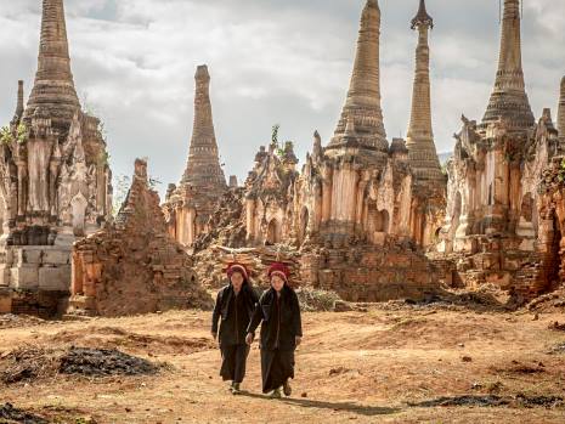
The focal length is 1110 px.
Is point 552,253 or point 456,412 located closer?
point 456,412

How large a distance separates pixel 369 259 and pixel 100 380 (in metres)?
19.1

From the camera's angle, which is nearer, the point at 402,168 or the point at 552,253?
the point at 552,253

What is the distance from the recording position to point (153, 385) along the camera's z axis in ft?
45.9

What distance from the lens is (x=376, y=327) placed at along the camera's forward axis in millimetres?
20669

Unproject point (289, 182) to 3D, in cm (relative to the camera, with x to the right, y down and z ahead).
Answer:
(25, -102, 3890)

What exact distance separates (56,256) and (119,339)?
38.0 feet

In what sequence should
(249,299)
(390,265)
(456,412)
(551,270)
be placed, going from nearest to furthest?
(456,412) → (249,299) → (551,270) → (390,265)

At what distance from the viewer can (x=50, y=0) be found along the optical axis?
112ft

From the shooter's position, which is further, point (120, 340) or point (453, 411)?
point (120, 340)

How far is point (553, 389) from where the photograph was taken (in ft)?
43.1

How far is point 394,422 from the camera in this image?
10982mm

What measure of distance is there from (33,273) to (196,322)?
794cm

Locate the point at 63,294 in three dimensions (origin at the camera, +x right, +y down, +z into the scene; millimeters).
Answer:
(-5729, 2165, 28861)

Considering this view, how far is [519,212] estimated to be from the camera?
3401cm

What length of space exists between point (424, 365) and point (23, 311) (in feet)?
51.3

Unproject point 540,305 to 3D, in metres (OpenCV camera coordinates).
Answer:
(5.50, 2.00, 23.83)

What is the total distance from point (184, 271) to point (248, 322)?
1359 cm

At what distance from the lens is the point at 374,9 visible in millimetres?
35225

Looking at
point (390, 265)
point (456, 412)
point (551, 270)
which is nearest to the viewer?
point (456, 412)

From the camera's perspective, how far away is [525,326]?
1941 centimetres

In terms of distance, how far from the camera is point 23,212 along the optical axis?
31656 millimetres

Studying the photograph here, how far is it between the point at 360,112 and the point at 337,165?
2.11 meters
